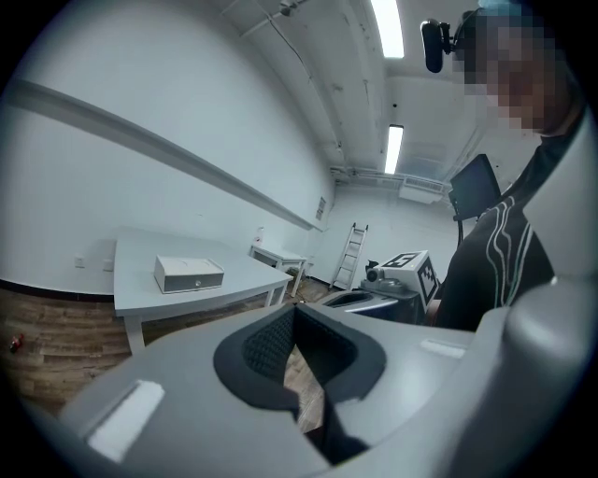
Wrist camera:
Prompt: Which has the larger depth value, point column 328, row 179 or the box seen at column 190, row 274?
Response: Point column 328, row 179 is the more distant one.

